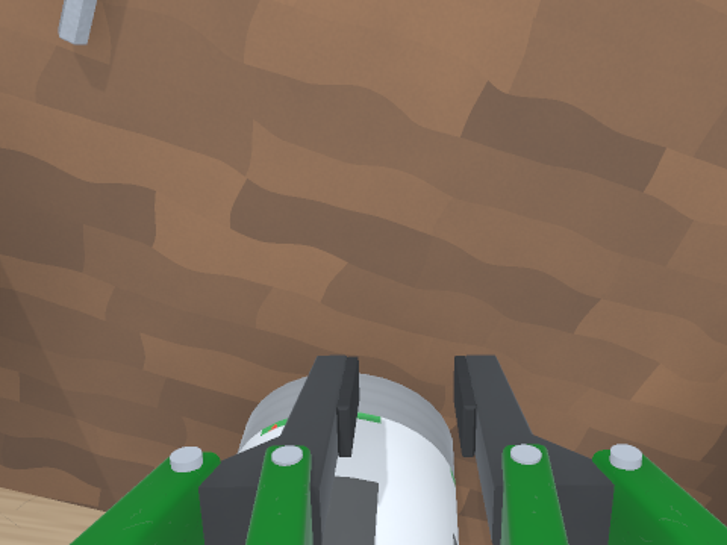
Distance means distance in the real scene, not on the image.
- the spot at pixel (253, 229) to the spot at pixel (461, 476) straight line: 0.103 m
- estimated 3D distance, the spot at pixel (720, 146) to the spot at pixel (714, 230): 0.022 m
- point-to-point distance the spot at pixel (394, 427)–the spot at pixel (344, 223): 0.055 m
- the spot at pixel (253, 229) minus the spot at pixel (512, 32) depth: 0.029 m
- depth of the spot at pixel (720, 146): 0.132 m
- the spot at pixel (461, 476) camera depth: 0.196 m
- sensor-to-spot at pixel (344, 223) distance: 0.151 m
